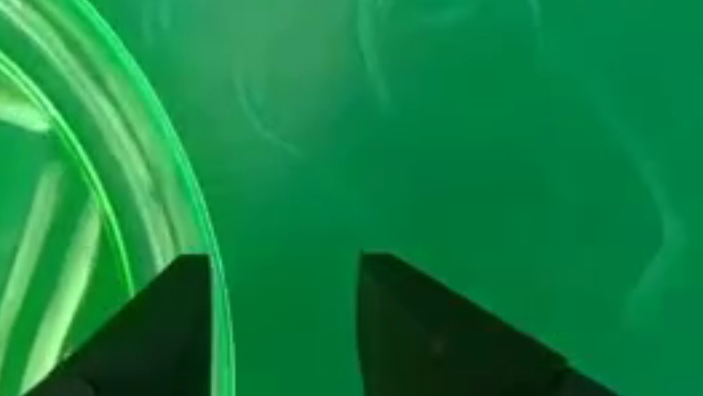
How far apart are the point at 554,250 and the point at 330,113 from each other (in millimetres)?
41

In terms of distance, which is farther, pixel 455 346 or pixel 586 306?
pixel 586 306

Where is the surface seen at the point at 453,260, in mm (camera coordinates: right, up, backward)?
(16, -10, -145)

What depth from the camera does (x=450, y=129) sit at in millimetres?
143

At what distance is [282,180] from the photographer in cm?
14.4

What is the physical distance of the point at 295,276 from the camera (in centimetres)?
14.6

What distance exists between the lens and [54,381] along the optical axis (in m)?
0.068

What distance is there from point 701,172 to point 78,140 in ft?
0.326

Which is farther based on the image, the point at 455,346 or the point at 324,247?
the point at 324,247

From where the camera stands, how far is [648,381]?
14.7 cm

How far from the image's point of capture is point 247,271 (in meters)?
0.146

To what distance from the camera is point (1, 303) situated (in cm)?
14.7

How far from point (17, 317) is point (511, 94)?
0.092 metres

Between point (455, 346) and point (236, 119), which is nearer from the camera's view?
point (455, 346)

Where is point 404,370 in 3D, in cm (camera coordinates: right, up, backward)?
(0.5, -1.7, -8.8)

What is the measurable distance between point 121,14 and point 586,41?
2.94 inches

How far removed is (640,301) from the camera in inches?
5.73

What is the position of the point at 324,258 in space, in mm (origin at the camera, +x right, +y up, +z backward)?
(-5, -10, -146)

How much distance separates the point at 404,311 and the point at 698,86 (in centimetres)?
7.6

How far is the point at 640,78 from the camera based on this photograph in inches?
5.57

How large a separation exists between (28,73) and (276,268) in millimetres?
54
